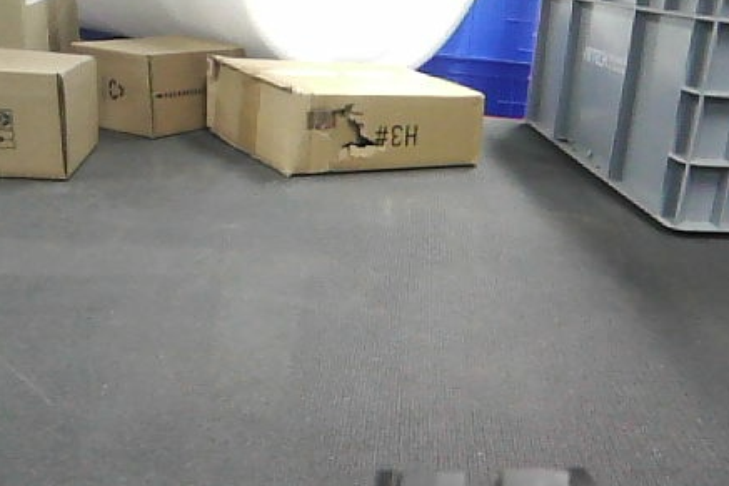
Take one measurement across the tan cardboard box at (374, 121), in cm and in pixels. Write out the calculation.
Physical size ≈ 32.1 cm
Edges: (209, 113), (480, 127)
Size in the image = √((480 − 209)² + (127 − 113)²) = 271 px
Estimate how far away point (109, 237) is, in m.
0.63
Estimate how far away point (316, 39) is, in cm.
107.4
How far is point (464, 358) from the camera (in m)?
0.51
